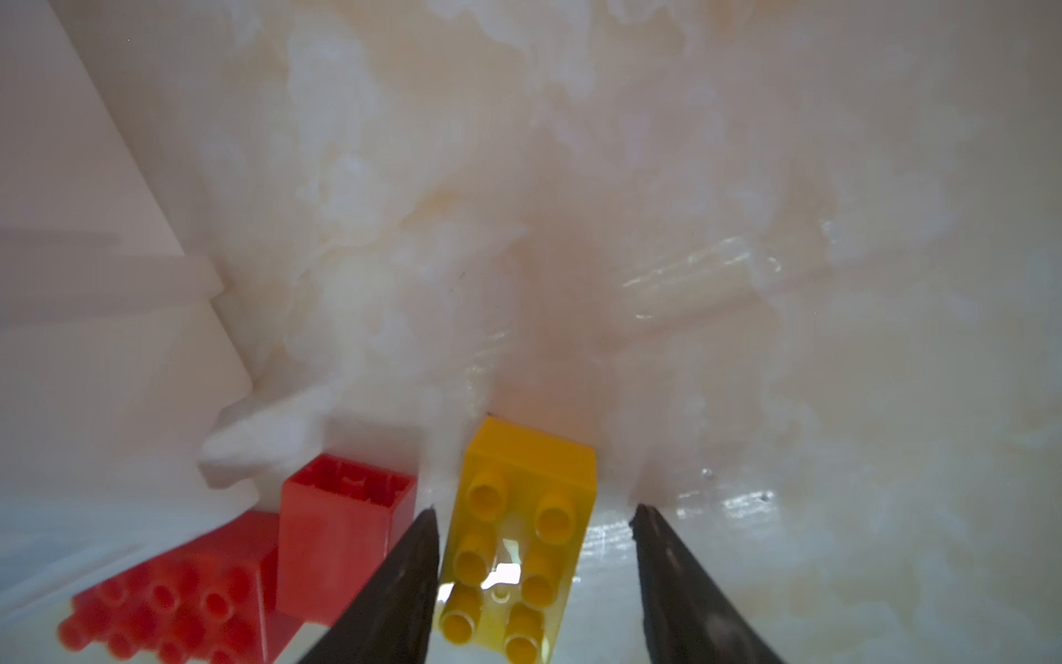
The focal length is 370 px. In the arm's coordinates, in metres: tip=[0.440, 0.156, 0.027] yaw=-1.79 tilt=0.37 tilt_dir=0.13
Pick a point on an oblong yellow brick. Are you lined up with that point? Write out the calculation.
Oblong yellow brick: at (521, 540)
Where the gripper would land: (534, 535)
Offset right in the image ≈ -0.003 m
Offset up in the image ≈ 0.003 m
Image right, in the arm's axes = (cos(yaw), sin(yaw)) = (cos(-1.79), sin(-1.79)) = (-0.217, -0.976)
Image up, in the arm's axes = (-sin(yaw), cos(yaw)) = (0.976, -0.217)
Move = offset right * image right + offset up * image up = -0.003 * (-0.217, -0.976) + 0.003 * (0.976, -0.217) = (0.004, 0.002) m
Goal = tip + move = (0.440, 0.156) + (0.004, 0.002) = (0.444, 0.158) m
Distance to move = sqrt(0.004^2 + 0.002^2) = 0.004 m
Lined up (within 0.02 m)? 0.004 < 0.02, so yes
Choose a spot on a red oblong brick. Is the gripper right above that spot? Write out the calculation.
Red oblong brick: at (172, 604)
Where the gripper would land: (534, 535)
Offset right in the image ≈ -0.097 m
Offset up in the image ≈ -0.023 m
Image right, in the arm's axes = (cos(yaw), sin(yaw)) = (cos(-1.79), sin(-1.79)) = (-0.217, -0.976)
Image up, in the arm's axes = (-sin(yaw), cos(yaw)) = (0.976, -0.217)
Move = offset right * image right + offset up * image up = -0.097 * (-0.217, -0.976) + (-0.023) * (0.976, -0.217) = (-0.001, 0.100) m
Goal = tip + move = (0.440, 0.156) + (-0.001, 0.100) = (0.439, 0.256) m
Distance to move = sqrt((-0.001)^2 + 0.100^2) = 0.100 m
Lined up (within 0.02 m)? 0.100 >= 0.02, so no
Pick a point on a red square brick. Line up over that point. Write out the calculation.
Red square brick: at (338, 546)
Where the gripper would land: (534, 535)
Offset right in the image ≈ -0.051 m
Offset up in the image ≈ -0.005 m
Image right, in the arm's axes = (cos(yaw), sin(yaw)) = (cos(-1.79), sin(-1.79)) = (-0.217, -0.976)
Image up, in the arm's axes = (-sin(yaw), cos(yaw)) = (0.976, -0.217)
Move = offset right * image right + offset up * image up = -0.051 * (-0.217, -0.976) + (-0.005) * (0.976, -0.217) = (0.006, 0.051) m
Goal = tip + move = (0.440, 0.156) + (0.006, 0.051) = (0.446, 0.207) m
Distance to move = sqrt(0.006^2 + 0.051^2) = 0.051 m
Already lined up (within 0.02 m)? 0.051 >= 0.02, so no
